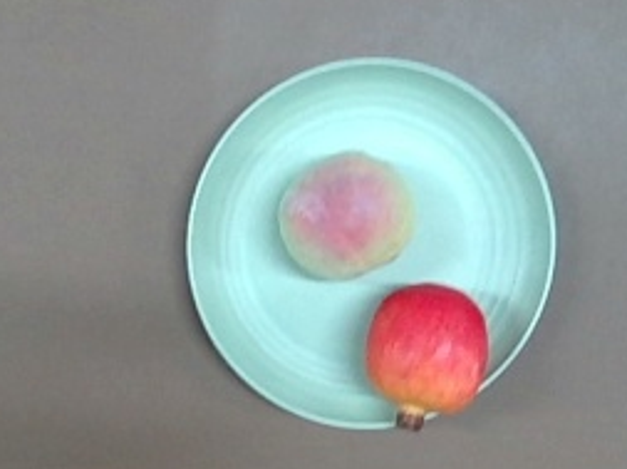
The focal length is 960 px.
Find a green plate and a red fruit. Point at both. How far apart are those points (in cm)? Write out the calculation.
Green plate: pixel (283, 326), depth ≈ 61.0 cm
Red fruit: pixel (427, 346), depth ≈ 54.3 cm
Offset across the image ≈ 8.1 cm
Depth offset = 61.0 - 54.3 = 6.7 cm
Straight-line distance = sqrt(offset across the image^2 + depth offset^2) = sqrt(8.1^2 + 6.7^2) = 10.5 cm
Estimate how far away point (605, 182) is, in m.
0.593
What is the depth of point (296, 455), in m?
0.632
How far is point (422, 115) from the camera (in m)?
0.584
